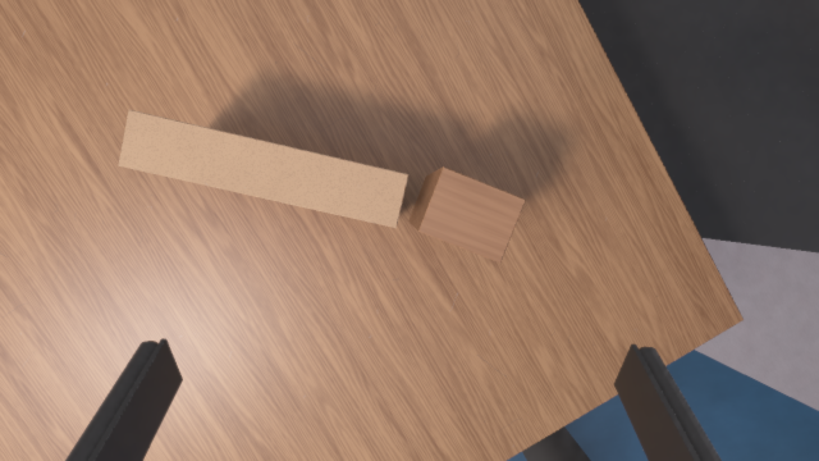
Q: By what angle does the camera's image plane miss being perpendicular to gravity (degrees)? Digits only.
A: 5
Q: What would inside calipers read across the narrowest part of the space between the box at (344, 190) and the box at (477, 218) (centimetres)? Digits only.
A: 1.6
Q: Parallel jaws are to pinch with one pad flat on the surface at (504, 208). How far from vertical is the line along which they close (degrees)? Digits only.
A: 0
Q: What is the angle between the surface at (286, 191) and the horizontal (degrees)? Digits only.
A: 0
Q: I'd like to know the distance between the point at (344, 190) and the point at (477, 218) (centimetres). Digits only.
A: 10.5
